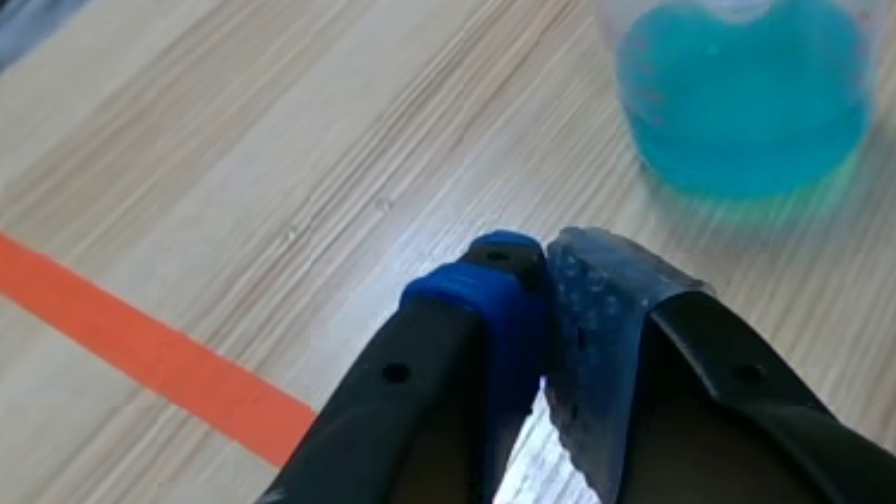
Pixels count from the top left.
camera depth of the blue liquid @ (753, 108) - 26.3 cm
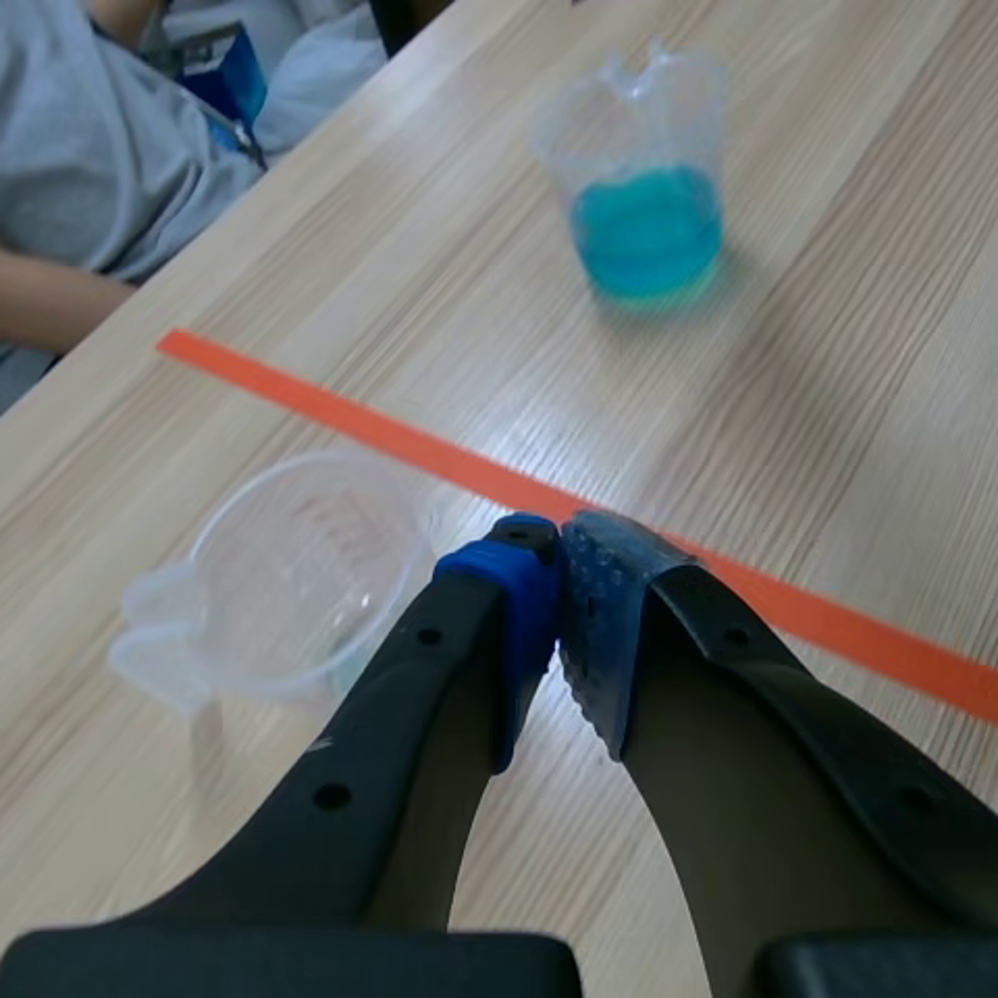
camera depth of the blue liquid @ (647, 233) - 39.3 cm
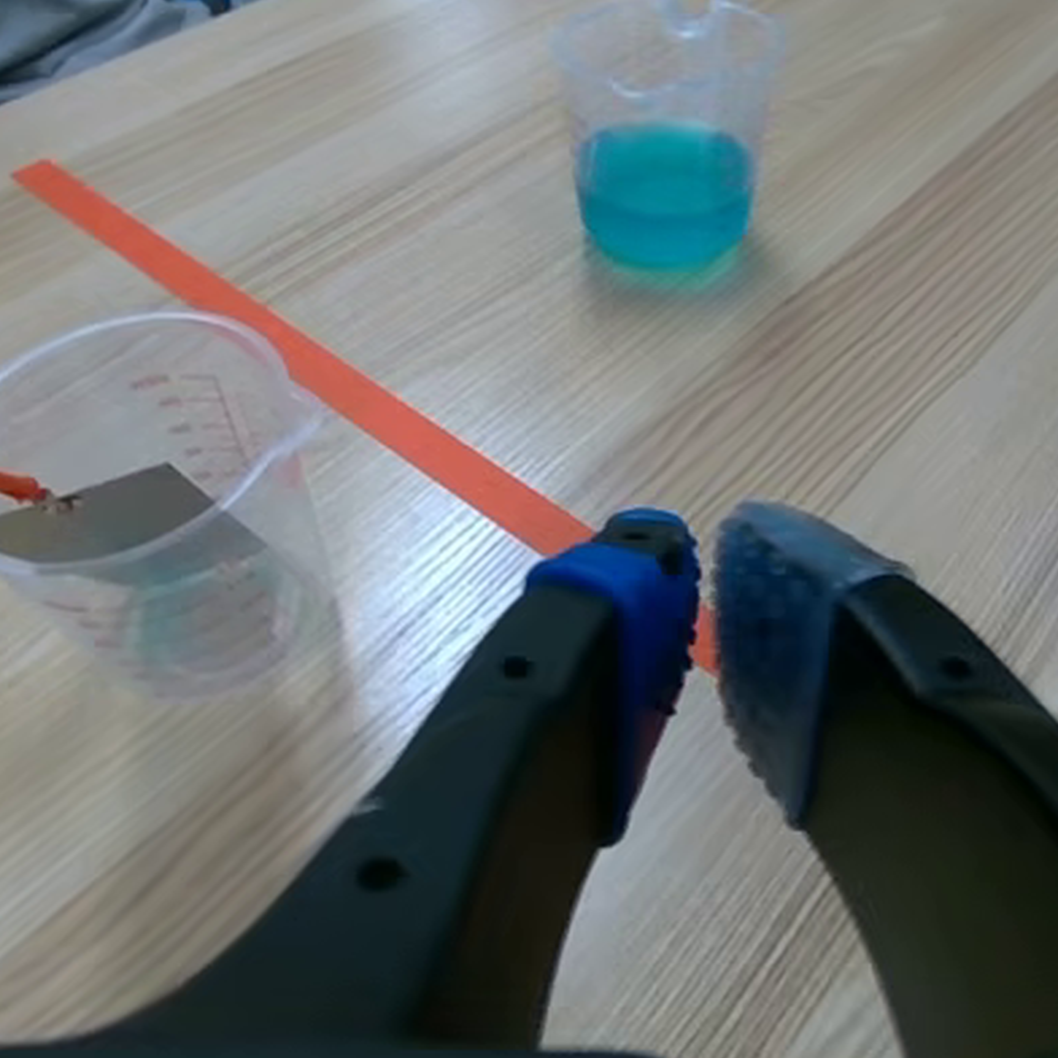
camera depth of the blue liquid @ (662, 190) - 42.4 cm
